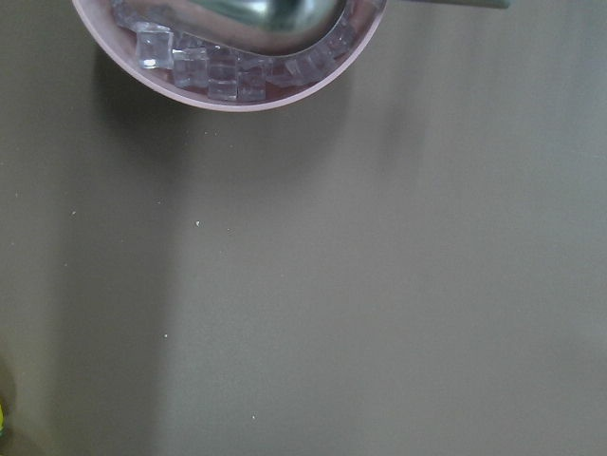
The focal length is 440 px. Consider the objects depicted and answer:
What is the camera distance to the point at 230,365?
0.37m

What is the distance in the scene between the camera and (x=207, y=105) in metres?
0.27

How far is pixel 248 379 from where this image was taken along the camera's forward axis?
0.37 meters

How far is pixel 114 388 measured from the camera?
1.193ft

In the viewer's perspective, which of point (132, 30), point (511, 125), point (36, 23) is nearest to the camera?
point (132, 30)

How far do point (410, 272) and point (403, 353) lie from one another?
7.3 centimetres

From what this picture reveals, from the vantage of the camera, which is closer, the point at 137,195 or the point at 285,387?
the point at 137,195

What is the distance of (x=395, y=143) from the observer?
369 mm

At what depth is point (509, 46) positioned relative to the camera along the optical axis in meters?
0.37

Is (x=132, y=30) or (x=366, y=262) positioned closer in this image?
(x=132, y=30)

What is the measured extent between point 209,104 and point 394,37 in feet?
0.60

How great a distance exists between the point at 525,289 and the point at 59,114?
41.7cm

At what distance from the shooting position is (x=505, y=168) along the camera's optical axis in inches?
14.97

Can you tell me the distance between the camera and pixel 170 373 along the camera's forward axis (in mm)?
367

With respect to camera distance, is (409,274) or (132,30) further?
(409,274)

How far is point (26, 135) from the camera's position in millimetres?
341

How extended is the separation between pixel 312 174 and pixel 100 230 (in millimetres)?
177

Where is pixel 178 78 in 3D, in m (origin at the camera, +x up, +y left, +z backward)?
(0.101, 0.086, -0.300)

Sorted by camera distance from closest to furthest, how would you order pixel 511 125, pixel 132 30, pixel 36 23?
pixel 132 30, pixel 36 23, pixel 511 125

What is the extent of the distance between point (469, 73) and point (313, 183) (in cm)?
16.1

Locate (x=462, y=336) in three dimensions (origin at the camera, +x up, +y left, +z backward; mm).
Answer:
(-98, -140, -389)

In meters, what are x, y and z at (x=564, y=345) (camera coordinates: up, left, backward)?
(-0.108, -0.237, -0.399)

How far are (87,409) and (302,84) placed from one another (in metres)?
0.31
